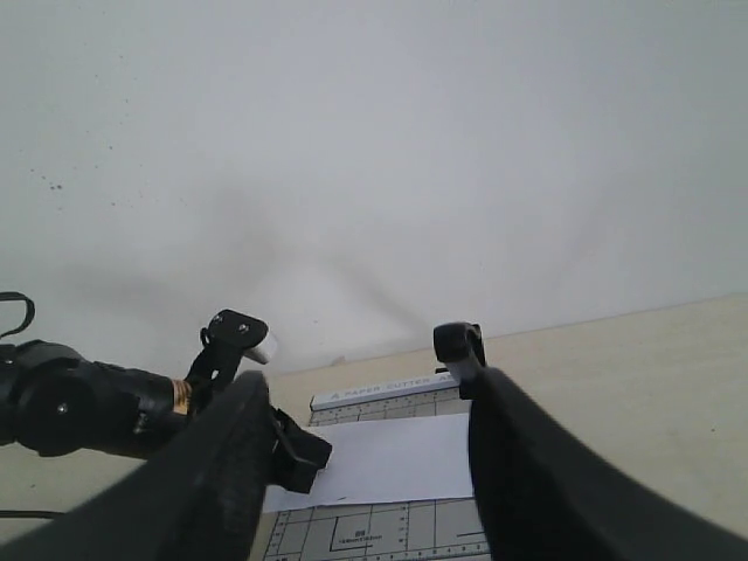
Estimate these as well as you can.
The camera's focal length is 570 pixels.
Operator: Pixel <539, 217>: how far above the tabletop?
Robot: It's 0.144 m up.
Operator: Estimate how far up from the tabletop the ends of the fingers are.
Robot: I'd estimate 0.294 m.
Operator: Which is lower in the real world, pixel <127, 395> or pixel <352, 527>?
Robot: It's pixel <352, 527>.
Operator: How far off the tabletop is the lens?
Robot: It's 0.360 m up.
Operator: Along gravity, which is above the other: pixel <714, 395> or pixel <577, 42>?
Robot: It's pixel <577, 42>.
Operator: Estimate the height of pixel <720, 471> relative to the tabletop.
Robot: Its height is 0.000 m.
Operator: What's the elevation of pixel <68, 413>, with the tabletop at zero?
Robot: Its height is 0.201 m.
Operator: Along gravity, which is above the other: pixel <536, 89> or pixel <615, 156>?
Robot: Pixel <536, 89> is higher.
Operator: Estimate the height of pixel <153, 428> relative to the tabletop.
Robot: It's 0.158 m up.
